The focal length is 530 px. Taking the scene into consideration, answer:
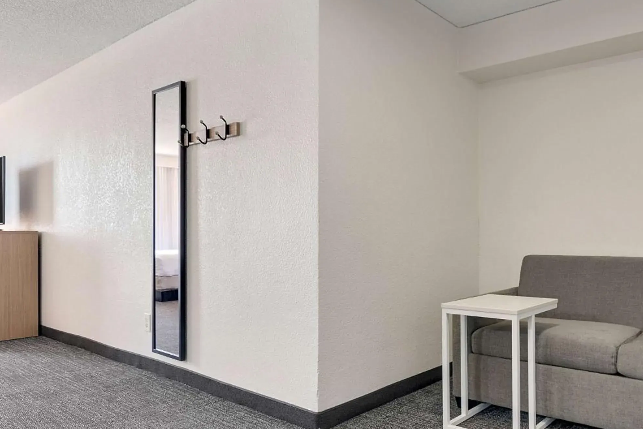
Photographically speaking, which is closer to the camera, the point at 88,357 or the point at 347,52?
the point at 347,52

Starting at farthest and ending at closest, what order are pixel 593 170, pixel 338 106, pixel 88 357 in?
pixel 88 357 → pixel 593 170 → pixel 338 106

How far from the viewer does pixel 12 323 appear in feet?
17.0

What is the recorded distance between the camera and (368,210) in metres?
2.89

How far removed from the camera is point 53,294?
201 inches

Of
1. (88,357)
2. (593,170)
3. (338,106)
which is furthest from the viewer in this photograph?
(88,357)

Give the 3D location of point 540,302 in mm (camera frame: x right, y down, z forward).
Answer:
(1065, 428, 2461)

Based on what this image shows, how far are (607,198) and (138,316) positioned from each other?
3.25 m

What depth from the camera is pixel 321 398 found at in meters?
2.58

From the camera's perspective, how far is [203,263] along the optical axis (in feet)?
10.8

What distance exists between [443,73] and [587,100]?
95 cm

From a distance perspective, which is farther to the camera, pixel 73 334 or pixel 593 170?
pixel 73 334

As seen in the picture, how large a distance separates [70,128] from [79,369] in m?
2.07

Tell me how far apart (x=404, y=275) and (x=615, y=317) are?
1213 millimetres

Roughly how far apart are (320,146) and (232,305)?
1084mm

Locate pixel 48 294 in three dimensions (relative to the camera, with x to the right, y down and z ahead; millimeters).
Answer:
(-2507, 743, 5224)

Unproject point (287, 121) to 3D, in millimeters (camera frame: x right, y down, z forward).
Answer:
(-167, -482, 2803)

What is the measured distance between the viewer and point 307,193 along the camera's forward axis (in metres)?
2.67

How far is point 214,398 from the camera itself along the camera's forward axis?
313cm

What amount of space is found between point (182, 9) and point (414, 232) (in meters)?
2.05

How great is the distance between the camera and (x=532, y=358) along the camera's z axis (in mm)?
2371

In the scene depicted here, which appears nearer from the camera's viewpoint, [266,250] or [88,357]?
[266,250]

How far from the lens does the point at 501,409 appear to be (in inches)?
109
